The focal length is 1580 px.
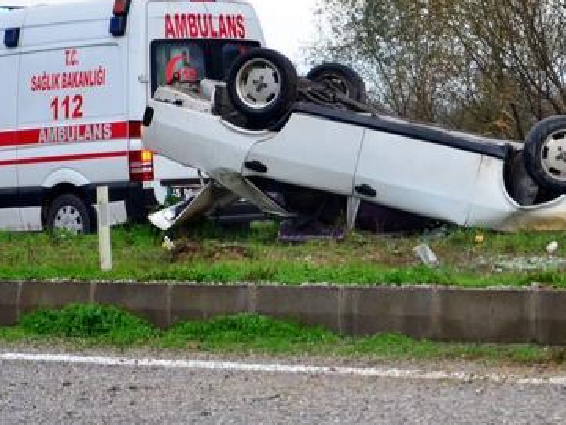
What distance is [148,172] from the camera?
52.1 feet

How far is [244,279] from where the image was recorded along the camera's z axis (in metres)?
10.6

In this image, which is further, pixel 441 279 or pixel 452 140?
pixel 452 140

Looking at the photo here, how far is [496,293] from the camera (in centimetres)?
899

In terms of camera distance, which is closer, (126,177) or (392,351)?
(392,351)

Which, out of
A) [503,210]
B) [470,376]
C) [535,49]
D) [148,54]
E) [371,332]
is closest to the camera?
[470,376]

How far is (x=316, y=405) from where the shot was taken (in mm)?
7090

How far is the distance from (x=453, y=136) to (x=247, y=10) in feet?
15.9

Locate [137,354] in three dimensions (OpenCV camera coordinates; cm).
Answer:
(-83, 81, 915)

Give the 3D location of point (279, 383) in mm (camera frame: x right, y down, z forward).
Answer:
(-19, 835, 7769)

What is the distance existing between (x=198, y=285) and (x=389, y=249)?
2.00 meters

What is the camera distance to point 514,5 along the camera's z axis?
72.7 feet

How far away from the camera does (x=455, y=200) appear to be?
40.1 feet

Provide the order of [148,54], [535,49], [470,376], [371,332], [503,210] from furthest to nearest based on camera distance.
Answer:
[535,49] > [148,54] > [503,210] > [371,332] > [470,376]

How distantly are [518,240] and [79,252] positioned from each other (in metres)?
3.93

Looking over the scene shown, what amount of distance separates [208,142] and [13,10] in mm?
4838

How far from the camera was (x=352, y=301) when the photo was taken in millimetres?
9522

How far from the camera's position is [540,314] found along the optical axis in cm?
880

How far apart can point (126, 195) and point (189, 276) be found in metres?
5.16

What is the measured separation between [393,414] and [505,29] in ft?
53.0

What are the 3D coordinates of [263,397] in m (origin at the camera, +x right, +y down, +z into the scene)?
(-0.09, 0.86, 7.37)

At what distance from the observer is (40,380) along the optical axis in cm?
829
